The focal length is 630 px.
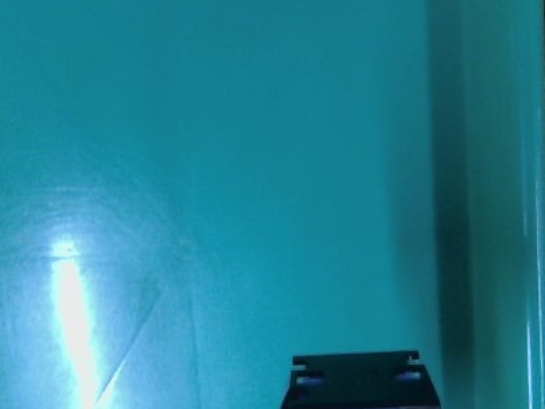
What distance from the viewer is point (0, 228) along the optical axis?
0.239 metres

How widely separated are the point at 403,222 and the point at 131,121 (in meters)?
0.105

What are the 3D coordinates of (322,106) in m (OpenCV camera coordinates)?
(0.018, -0.035, 0.225)

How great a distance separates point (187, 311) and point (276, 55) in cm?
9.9

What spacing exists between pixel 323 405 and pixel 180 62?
0.452ft

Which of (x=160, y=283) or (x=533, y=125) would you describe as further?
(x=160, y=283)

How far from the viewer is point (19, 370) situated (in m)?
0.243

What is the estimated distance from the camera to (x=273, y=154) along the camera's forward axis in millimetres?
228

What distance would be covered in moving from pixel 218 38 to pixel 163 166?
50 millimetres

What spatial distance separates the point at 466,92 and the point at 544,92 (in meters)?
0.026

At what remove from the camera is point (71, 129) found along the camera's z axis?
0.234 meters

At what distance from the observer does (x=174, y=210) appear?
233mm

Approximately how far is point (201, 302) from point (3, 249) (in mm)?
76

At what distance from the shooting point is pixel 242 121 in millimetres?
228

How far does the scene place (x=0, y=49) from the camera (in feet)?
0.766

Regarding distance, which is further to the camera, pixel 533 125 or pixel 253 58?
pixel 253 58

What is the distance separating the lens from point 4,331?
242 mm

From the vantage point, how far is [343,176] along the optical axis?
8.93 inches

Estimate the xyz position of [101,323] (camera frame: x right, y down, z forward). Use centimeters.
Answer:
(-6.4, 4.5, 23.9)

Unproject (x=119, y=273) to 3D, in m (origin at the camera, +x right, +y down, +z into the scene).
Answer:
(-0.057, 0.026, 0.237)
